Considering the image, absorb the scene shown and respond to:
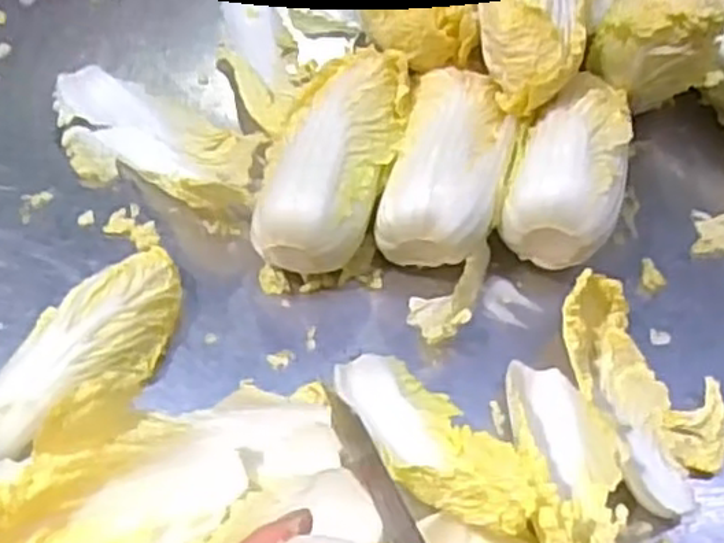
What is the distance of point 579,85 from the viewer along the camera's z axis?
0.570 meters

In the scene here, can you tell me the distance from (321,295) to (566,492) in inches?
7.35

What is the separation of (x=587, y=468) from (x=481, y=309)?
0.120 meters

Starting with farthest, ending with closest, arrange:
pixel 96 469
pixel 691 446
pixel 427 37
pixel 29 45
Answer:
pixel 29 45 > pixel 427 37 > pixel 691 446 > pixel 96 469

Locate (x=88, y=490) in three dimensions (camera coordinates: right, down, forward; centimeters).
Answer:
(-13.7, 11.0, 44.6)

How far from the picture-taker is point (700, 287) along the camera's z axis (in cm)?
57.8

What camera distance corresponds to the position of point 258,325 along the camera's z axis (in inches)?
21.53

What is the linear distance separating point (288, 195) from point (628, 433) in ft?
0.783

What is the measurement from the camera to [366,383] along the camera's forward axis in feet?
1.707

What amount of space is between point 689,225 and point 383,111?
0.218 meters

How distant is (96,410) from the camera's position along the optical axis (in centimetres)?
46.4

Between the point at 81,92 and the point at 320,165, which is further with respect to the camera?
the point at 81,92

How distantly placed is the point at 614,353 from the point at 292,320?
0.638 feet

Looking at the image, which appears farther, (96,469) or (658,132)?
(658,132)

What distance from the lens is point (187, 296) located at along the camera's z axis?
0.552m

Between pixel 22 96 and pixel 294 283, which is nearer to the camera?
pixel 294 283

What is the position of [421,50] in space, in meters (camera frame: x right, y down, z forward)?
(0.038, -0.142, 0.578)

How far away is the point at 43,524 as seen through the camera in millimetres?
433

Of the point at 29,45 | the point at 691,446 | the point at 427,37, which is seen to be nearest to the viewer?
the point at 691,446

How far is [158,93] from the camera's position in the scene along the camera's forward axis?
0.631 meters

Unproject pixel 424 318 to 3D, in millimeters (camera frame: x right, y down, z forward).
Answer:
(38, 29, 553)

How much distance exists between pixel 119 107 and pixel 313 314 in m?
0.206

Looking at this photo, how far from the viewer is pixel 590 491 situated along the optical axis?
0.481m
